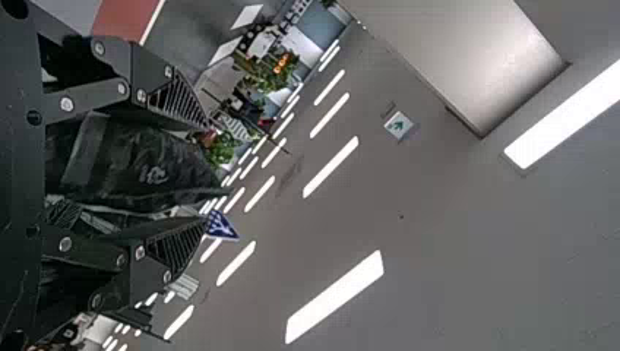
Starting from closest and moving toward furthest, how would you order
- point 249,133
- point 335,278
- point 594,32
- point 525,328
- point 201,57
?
point 525,328
point 594,32
point 335,278
point 201,57
point 249,133

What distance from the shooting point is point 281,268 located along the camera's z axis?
392.3 centimetres

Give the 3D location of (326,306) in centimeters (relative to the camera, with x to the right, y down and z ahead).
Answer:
(13.7, 113.6, 270.3)

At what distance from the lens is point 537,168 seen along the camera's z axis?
71.14 inches

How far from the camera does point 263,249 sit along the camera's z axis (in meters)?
4.76

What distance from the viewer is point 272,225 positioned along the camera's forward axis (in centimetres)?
504.0

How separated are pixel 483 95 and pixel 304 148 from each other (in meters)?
4.00

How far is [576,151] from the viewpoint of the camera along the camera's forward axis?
167.3 centimetres

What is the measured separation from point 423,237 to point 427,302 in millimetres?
474

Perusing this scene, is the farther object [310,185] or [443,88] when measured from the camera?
[310,185]

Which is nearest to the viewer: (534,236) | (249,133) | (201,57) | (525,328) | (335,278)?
(525,328)

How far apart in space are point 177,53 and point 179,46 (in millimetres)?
151

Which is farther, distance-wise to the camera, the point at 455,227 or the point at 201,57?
the point at 201,57

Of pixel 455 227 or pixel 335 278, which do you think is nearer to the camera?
pixel 455 227

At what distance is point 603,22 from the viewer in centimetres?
203.4

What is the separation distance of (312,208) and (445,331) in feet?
8.62

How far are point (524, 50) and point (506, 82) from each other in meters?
0.21

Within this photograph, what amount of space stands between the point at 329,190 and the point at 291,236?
81.2cm

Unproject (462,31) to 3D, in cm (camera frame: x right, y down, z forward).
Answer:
(96.0, -90.1, 198.5)

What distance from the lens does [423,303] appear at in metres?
1.92

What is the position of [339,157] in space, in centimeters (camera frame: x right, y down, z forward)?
(39.4, -22.5, 428.2)

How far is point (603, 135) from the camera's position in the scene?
1.60 meters

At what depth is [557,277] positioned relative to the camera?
55.44 inches
